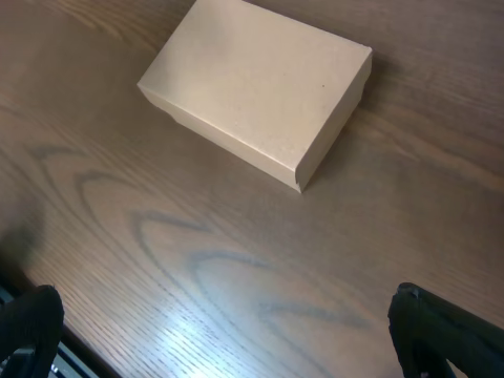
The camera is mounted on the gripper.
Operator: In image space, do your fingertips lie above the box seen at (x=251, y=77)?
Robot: no
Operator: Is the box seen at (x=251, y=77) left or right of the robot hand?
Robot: right
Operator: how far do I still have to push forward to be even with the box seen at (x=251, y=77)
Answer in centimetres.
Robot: 27.2
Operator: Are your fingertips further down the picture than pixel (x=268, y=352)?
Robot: no
